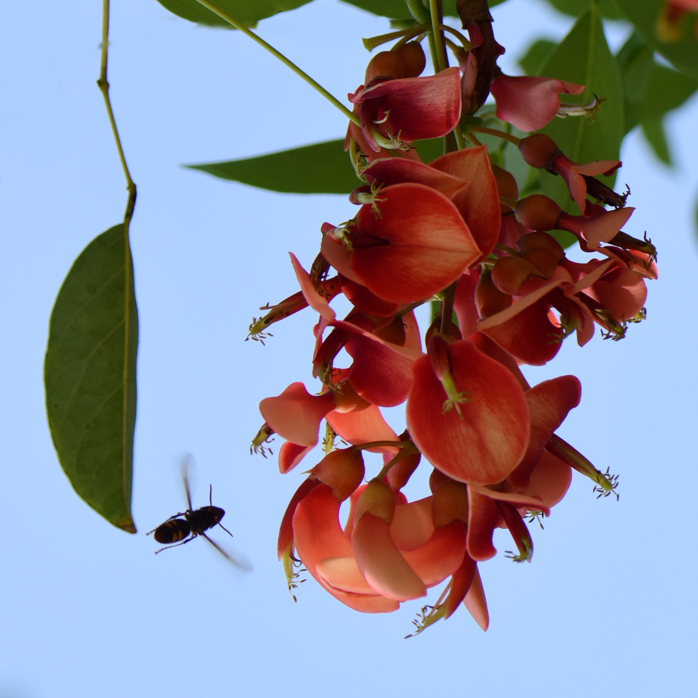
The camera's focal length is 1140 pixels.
<question>How far away from the viewer does the red petal near (479, 423) sit?
[a] 176 mm
[b] 326 mm</question>
<answer>b</answer>
<question>length the red flower cluster near (460, 359) please
[a] 111 mm
[b] 173 mm</question>
<answer>b</answer>
<question>width of the red flower cluster near (460, 359)?
[a] 49 mm
[b] 106 mm</question>
<answer>b</answer>
<question>Work out which of the coral tree flower near (408, 108) and the green leaflet near (96, 375) is closer to the camera.
[a] the green leaflet
[b] the coral tree flower</question>
<answer>b</answer>
<question>How far is the red flower cluster near (460, 359) away from the coral tree flower near (408, 108)?
[a] 153 mm
[b] 80 mm
[c] 292 mm</question>
<answer>b</answer>
<question>Measure the width of the red petal near (479, 423) from the image.
[a] 33 mm
[b] 55 mm
[c] 89 mm</question>
<answer>a</answer>
